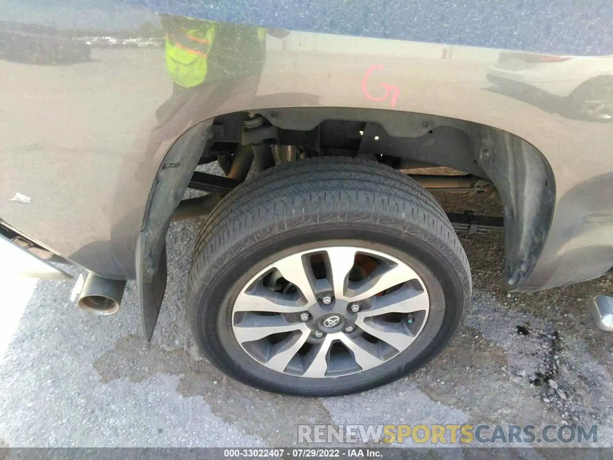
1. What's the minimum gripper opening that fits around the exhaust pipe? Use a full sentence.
Measured across, the exhaust pipe comes to 0.12 meters.
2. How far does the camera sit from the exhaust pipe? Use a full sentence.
The camera sees the exhaust pipe at a depth of 1.69 meters.
